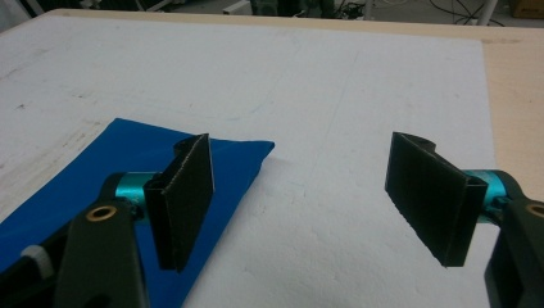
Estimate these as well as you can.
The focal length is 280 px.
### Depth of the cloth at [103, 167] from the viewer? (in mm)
The depth is 241 mm.

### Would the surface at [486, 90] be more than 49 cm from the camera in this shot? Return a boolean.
False

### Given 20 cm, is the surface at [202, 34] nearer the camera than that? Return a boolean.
False

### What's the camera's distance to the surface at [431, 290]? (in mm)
148 mm from the camera.

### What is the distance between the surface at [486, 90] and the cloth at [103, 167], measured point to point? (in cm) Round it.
About 35 cm.

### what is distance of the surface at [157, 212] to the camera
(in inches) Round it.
I'd estimate 3 in.

